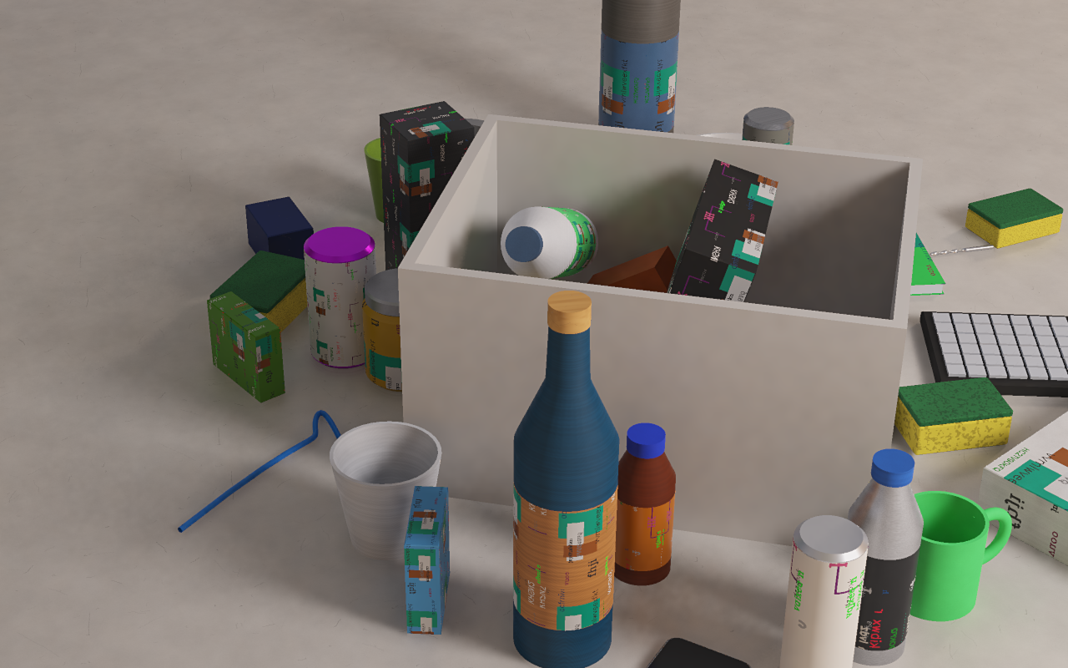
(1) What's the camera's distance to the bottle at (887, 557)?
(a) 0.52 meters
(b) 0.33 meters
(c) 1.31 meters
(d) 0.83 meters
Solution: (c)
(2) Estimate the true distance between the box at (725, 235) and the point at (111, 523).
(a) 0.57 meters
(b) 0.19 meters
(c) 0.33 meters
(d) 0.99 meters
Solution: (a)
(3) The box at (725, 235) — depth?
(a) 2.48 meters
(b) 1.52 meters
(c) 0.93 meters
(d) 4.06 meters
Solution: (b)
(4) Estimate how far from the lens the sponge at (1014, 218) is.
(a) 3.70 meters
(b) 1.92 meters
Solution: (b)
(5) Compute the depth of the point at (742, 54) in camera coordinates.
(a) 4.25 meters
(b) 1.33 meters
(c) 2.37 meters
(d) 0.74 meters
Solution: (c)
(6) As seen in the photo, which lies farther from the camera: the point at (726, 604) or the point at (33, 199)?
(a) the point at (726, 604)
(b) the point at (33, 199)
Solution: (b)
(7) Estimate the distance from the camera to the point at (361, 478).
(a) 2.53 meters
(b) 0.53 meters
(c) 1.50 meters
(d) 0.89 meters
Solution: (c)
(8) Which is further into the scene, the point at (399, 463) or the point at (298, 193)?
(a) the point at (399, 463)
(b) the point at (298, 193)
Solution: (b)
